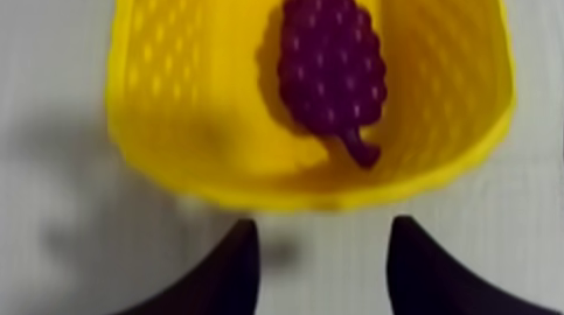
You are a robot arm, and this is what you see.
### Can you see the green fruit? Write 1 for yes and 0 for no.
0

### Has the spot at pixel [506, 36] got more than 30 centimetres of space between it and the camera? Write 1 for yes and 0 for no.
0

### Tell me the distance from the camera to the grapes. Write numbers in words.
twenty-seven centimetres

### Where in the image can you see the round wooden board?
not in view

### The spot at pixel [308, 81] to the spot at pixel [51, 147], how far? Write numbers in words.
twenty centimetres

### What depth would a depth sensor at the camera report for the yellow basket at [433, 34]? Write numbers in words.
twenty-seven centimetres

